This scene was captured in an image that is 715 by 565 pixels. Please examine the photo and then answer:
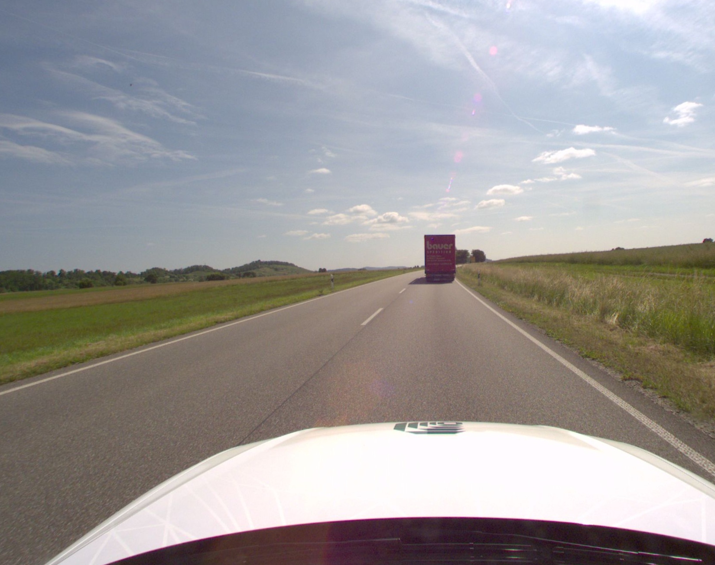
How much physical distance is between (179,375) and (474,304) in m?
11.0

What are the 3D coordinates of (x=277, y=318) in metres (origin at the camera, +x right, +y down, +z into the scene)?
(-2.32, 1.06, 13.48)

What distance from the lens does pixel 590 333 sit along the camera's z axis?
8230 millimetres

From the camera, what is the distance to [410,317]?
12074mm

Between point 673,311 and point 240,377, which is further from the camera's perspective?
point 673,311

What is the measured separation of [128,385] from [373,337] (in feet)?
14.2

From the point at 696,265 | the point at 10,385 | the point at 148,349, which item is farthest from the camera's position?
the point at 696,265

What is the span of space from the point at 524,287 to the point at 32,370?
17.5 meters

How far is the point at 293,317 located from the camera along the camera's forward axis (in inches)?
527

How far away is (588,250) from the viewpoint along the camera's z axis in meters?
37.5

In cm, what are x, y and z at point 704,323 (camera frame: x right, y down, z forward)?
(578, 68, 621)

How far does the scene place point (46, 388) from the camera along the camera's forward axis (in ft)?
21.1

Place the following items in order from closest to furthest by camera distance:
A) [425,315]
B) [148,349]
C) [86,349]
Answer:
[148,349] < [86,349] < [425,315]

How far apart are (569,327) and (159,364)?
323 inches

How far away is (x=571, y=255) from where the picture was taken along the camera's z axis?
129 feet

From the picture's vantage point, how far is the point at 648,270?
21798 millimetres

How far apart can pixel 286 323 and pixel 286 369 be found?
576cm

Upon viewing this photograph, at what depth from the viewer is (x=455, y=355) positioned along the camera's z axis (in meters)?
6.81

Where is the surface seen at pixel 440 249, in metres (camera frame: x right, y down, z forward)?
(6.88, -2.65, 33.22)

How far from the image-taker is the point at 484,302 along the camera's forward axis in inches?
637

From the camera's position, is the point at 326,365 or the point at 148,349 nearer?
the point at 326,365

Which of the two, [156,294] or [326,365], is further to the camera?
[156,294]

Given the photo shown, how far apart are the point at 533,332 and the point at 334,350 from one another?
4396mm
